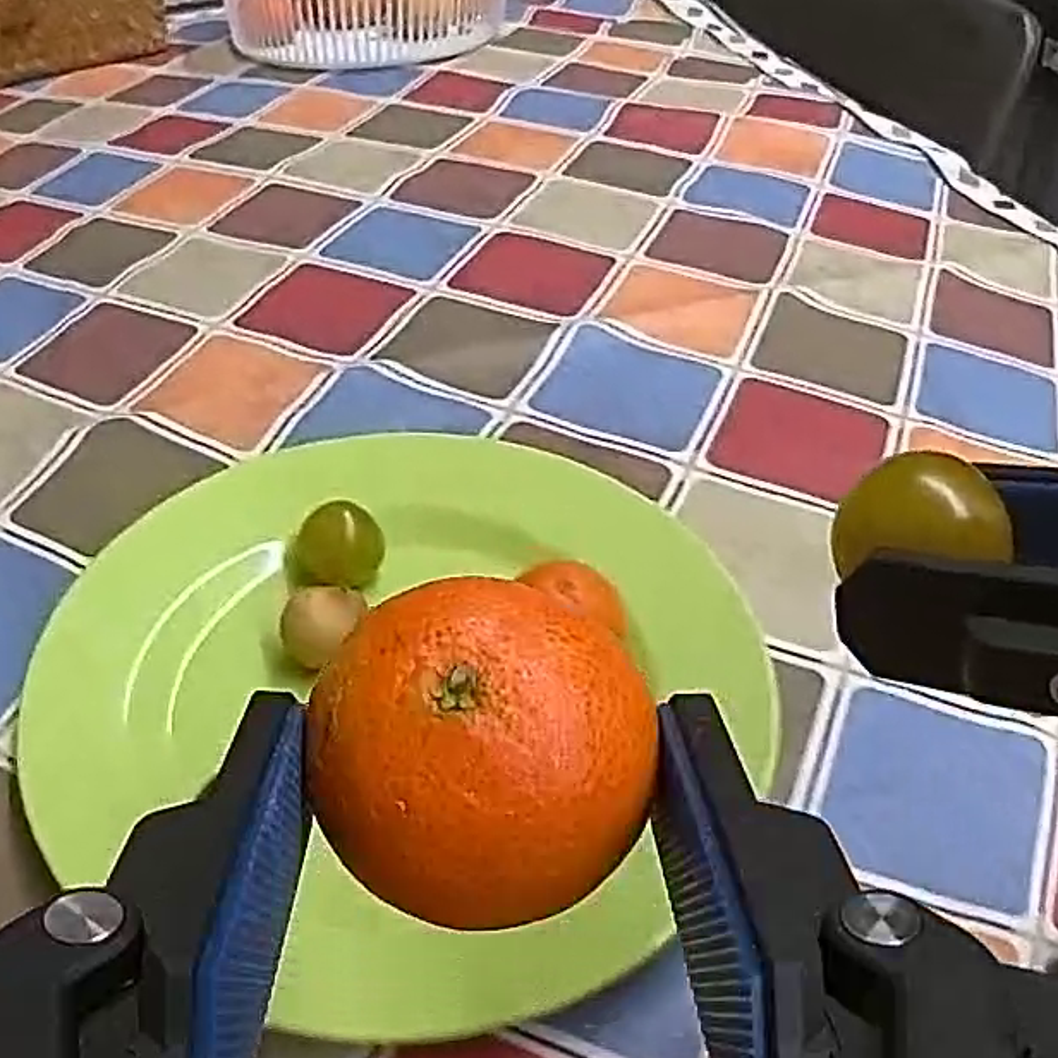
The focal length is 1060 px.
I'd like to know the width of the orange near (476,723). Around 38 millimeters.
What's farther from the viewpoint: the wicker box or the green fruit near (924,505)? The wicker box.
Of the green plate and the orange near (476,723), which has the smaller depth? The orange.
